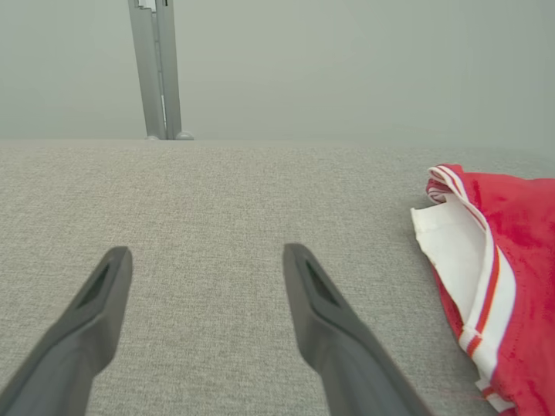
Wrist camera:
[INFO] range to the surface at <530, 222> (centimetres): 25.9
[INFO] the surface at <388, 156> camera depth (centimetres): 42.2
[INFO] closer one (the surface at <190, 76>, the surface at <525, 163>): surface at <525, 163>
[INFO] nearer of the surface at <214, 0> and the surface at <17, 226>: surface at <17, 226>
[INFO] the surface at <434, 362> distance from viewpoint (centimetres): 21.4
